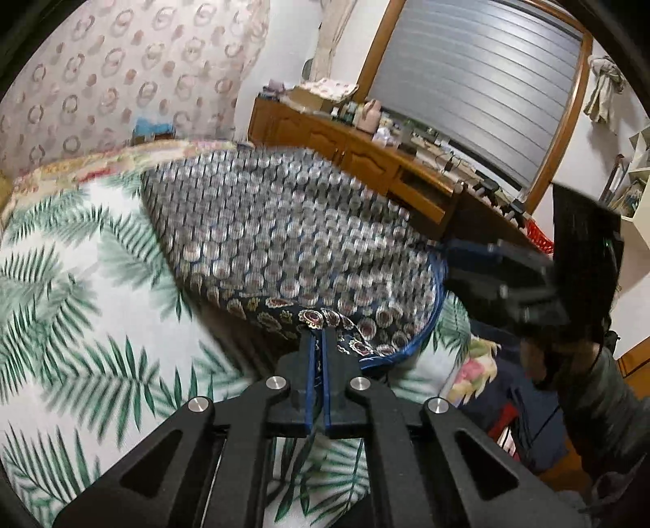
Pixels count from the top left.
Report the depth value at the spot at pixel (183, 320).

About 169 mm

Who is nearer to the camera, the spot at pixel (419, 128) or the spot at pixel (412, 239)?

The spot at pixel (412, 239)

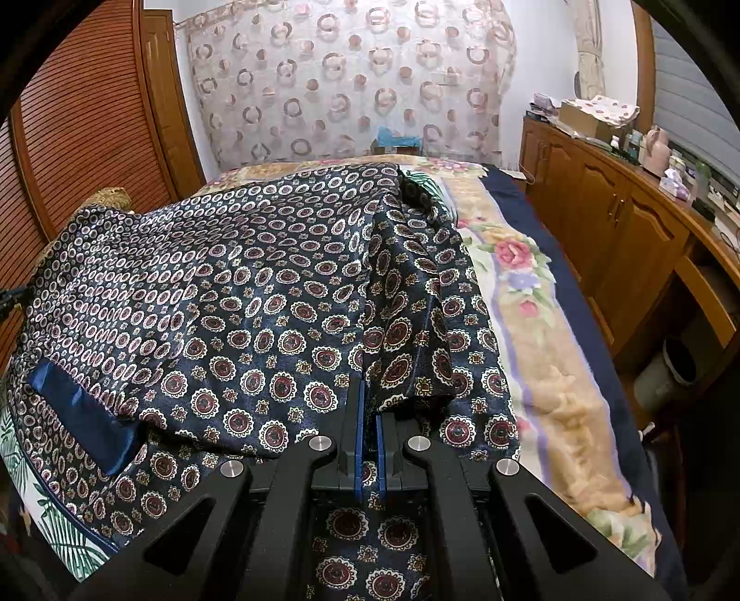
Report the depth value at the floral blanket near (532, 295).

About 557 mm

Who is nearer to the camera, the spot at pixel (296, 421) or the spot at pixel (534, 146)?

The spot at pixel (296, 421)

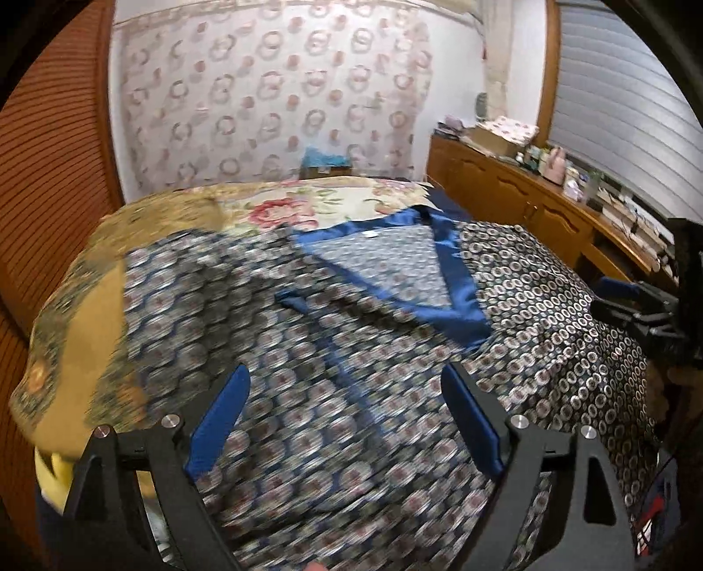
Report the depth value at the bed near (281, 207).

About 997 mm

Who is nearer to the camera, the spot at pixel (180, 121) or the spot at pixel (457, 137)?

The spot at pixel (180, 121)

